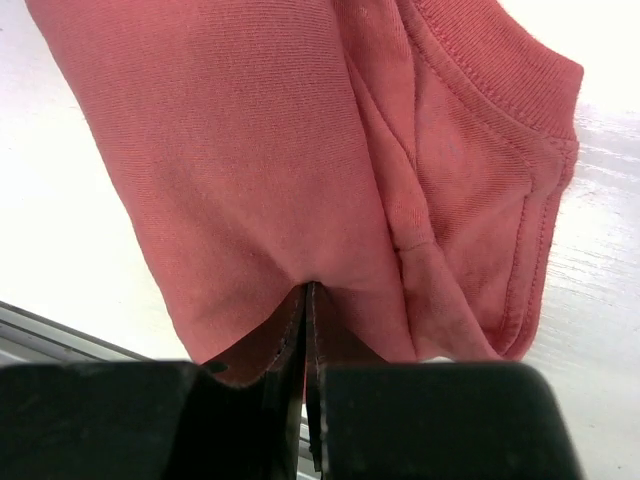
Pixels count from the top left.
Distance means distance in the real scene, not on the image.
* **range point (469, 48) to point (374, 220):** 5.8 cm.
* **viewer distance to point (115, 123):** 11.6 cm.
* **estimated depth of point (42, 90):** 17.4 cm.
* **estimated depth of point (325, 264):** 12.7 cm.
* **measured distance point (325, 264) to point (42, 90):** 15.4 cm.
* **point (469, 48) distance to camera:** 11.6 cm.
* **camera-to-point (374, 220) distance:** 12.6 cm.
* **camera-to-point (207, 118) distance:** 10.9 cm.
